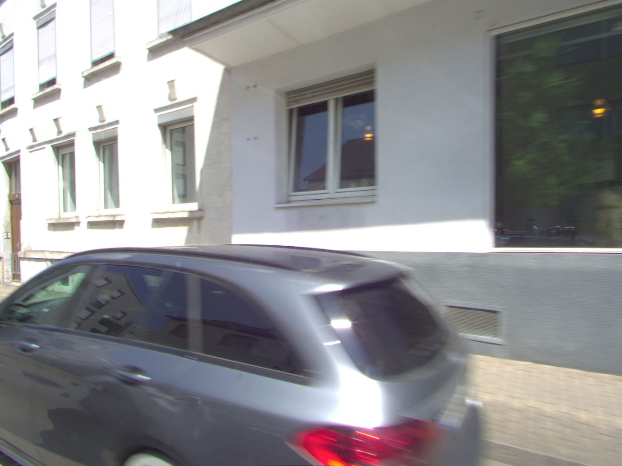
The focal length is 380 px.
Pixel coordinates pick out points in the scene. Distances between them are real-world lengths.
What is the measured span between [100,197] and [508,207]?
27.4 ft

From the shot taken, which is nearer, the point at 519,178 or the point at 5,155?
the point at 519,178

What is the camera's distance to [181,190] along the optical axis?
791cm

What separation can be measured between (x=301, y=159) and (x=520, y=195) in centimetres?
389

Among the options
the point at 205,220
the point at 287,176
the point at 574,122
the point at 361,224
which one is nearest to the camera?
the point at 574,122

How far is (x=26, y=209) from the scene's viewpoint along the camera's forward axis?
1041 cm

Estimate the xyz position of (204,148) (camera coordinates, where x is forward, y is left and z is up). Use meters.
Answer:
(6.75, 1.90, 1.44)

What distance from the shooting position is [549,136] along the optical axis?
414 cm

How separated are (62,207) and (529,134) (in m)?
10.5

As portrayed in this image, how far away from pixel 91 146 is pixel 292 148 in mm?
5490

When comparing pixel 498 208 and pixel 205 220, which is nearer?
pixel 498 208

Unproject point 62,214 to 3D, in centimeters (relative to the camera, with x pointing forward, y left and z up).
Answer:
(978, 655, 47)

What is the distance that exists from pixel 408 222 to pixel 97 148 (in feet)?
24.6

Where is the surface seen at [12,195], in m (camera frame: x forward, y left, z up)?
(11.31, 9.13, 1.11)

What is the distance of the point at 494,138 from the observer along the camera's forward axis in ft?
14.2

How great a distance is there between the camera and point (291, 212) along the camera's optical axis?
5710 millimetres

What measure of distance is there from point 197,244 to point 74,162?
5896 mm

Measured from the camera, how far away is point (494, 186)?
14.2ft

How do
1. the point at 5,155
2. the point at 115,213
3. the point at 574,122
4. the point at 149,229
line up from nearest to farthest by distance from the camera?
the point at 574,122 → the point at 149,229 → the point at 115,213 → the point at 5,155

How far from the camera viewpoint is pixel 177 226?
7139mm

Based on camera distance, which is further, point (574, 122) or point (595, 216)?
point (595, 216)

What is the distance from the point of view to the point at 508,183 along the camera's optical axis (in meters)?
4.88

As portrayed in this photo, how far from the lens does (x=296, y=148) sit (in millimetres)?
6071
